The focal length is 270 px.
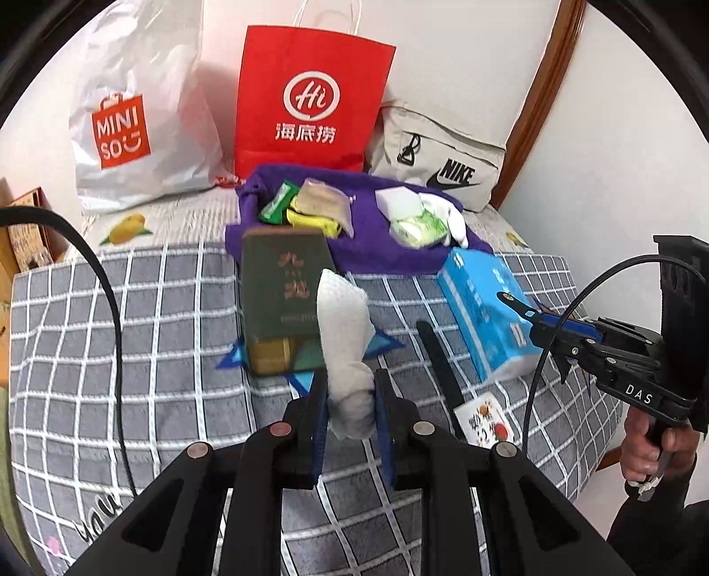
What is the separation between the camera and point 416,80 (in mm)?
432

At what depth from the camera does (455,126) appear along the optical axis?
1.478 ft

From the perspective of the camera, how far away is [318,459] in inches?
2.90

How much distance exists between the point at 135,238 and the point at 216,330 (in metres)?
0.20

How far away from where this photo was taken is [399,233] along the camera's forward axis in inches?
14.05

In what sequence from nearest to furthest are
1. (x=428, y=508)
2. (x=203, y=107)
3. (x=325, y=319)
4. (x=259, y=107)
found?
1. (x=428, y=508)
2. (x=325, y=319)
3. (x=203, y=107)
4. (x=259, y=107)

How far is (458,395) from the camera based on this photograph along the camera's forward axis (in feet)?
0.79

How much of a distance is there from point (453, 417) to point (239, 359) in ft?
0.64

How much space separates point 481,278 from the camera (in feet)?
0.93

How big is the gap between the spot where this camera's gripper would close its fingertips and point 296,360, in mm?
86

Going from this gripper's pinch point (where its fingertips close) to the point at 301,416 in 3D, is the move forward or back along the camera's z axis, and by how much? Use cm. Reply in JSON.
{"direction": "back", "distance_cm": 4.3}

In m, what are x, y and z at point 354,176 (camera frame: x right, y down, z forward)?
(0.009, -0.223, 0.424)

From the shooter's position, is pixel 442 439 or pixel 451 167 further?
pixel 451 167

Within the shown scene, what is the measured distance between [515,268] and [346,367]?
438mm

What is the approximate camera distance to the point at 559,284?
446 mm

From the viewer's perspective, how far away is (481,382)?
0.847ft

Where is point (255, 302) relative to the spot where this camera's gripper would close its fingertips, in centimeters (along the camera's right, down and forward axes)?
(-6.6, -3.9, 5.4)

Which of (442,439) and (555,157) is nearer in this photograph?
(442,439)

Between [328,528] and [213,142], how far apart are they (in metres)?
0.49

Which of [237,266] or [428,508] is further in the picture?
[237,266]

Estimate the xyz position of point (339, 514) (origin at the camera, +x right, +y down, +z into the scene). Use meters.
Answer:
(-0.007, 0.149, 0.155)

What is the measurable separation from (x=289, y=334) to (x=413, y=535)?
0.18 metres

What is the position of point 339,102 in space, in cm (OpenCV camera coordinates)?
(-1.5, -31.9, 33.5)

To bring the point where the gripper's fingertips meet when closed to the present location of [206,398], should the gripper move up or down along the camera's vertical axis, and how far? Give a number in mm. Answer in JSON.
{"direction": "down", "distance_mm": 36}

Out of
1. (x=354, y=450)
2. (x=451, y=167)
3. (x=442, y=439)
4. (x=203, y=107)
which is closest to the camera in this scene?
(x=442, y=439)

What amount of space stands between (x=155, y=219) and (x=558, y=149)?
930mm

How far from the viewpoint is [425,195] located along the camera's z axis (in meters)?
0.40
